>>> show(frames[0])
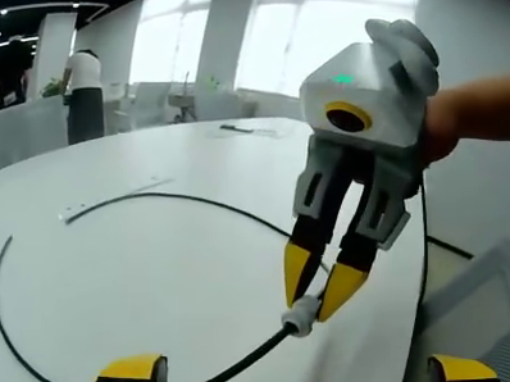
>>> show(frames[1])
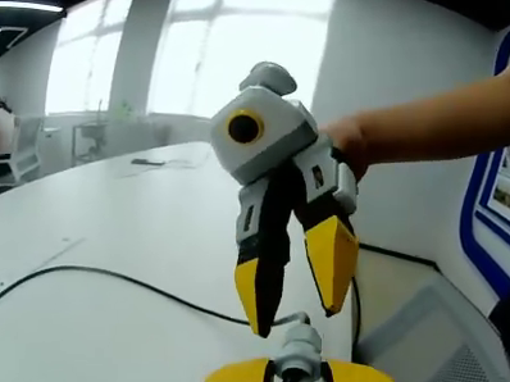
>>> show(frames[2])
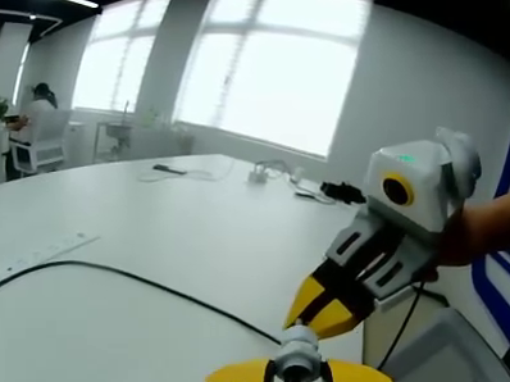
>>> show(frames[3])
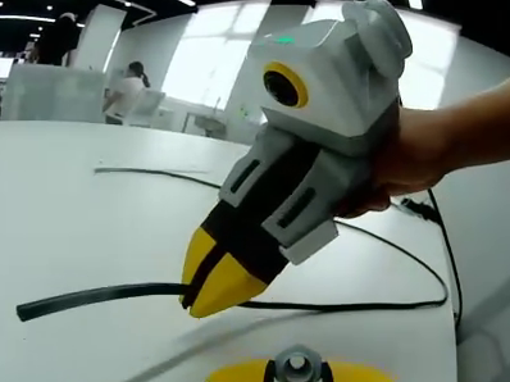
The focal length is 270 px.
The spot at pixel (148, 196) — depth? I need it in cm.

That's 38.1 cm.

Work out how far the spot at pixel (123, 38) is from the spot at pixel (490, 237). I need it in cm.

716.7 cm or so.

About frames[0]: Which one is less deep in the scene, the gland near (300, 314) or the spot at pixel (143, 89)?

The nearer one is the gland near (300, 314).

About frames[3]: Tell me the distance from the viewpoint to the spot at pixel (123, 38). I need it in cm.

It's about 496.0 cm away.

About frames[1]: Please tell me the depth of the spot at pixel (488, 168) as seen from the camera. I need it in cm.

147.7 cm from the camera.

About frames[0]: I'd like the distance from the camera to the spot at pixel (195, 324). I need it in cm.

26.1 cm, roughly.

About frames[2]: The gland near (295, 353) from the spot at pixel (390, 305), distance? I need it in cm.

I get 10.6 cm.

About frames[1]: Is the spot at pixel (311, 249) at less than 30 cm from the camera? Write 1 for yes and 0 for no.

1

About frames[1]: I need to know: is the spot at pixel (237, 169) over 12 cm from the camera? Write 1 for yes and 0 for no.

1

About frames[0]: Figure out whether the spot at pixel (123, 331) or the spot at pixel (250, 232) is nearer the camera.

The nearer one is the spot at pixel (123, 331).

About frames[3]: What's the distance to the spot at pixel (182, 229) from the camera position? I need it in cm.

Its depth is about 31.6 cm.

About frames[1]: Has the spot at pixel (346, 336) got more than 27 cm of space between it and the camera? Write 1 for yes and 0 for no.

1

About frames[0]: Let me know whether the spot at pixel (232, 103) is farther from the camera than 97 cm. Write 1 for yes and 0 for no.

1

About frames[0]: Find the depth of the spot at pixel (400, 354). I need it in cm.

The spot at pixel (400, 354) sits about 23.3 cm away.

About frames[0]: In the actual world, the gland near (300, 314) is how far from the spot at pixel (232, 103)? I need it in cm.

Just about 204.9 cm.

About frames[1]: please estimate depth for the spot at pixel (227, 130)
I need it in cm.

The camera is 19.7 cm from the spot at pixel (227, 130).

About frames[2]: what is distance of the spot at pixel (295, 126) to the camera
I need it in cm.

Close to 244.7 cm.

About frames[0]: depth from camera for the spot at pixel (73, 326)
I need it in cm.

Its depth is about 22.6 cm.

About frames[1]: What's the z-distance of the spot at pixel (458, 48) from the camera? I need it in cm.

Close to 164.9 cm.

